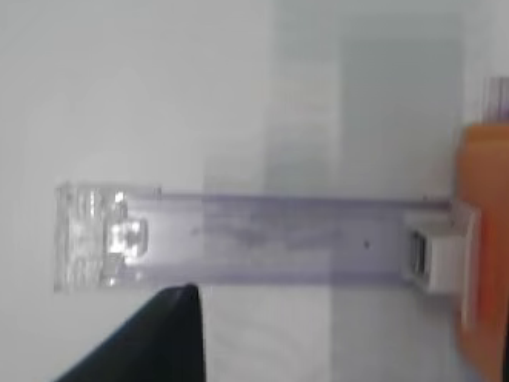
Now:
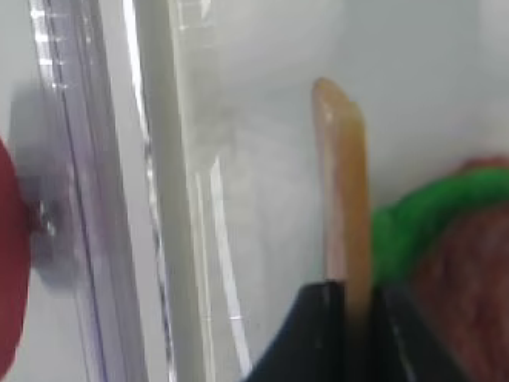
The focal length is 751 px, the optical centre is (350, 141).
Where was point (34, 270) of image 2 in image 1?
out of view
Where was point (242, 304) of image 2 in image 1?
out of view
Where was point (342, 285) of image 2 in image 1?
on the gripper
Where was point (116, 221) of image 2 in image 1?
out of view
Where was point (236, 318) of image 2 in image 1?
out of view
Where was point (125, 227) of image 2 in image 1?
out of view
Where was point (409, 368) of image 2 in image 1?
on the gripper
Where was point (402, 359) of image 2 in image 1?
on the gripper
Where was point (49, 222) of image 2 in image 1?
out of view
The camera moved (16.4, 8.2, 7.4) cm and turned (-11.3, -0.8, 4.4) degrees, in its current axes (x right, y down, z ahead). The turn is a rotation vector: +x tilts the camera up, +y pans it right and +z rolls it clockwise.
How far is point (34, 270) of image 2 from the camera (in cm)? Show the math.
Same point in image 1: out of view, so can't triangulate
Depth by eye ≈ 27.8 cm
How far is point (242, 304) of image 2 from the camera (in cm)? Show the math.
Same point in image 1: out of view, so can't triangulate
Depth by eye ≈ 29.0 cm
